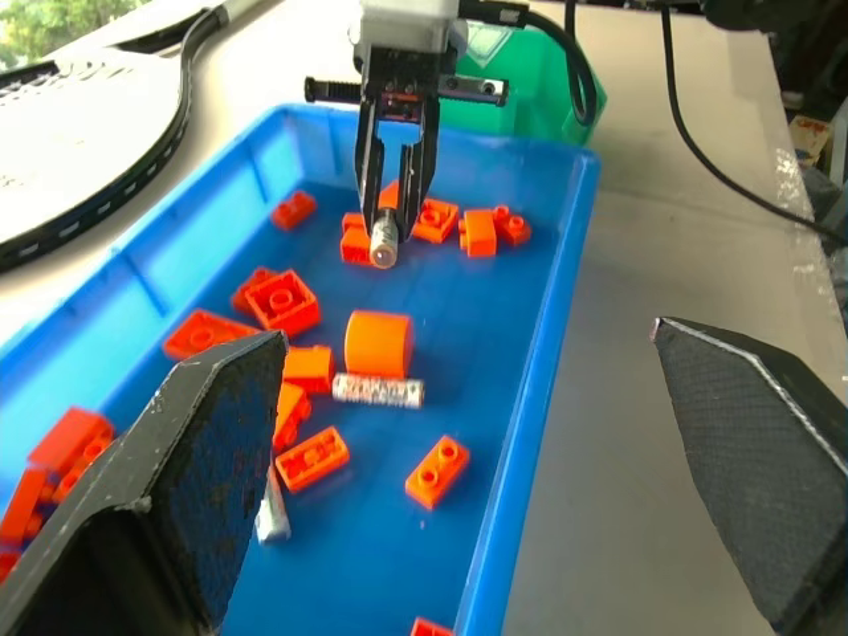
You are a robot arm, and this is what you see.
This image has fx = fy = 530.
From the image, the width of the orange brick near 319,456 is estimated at 2 cm.
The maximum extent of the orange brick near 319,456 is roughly 3 cm.
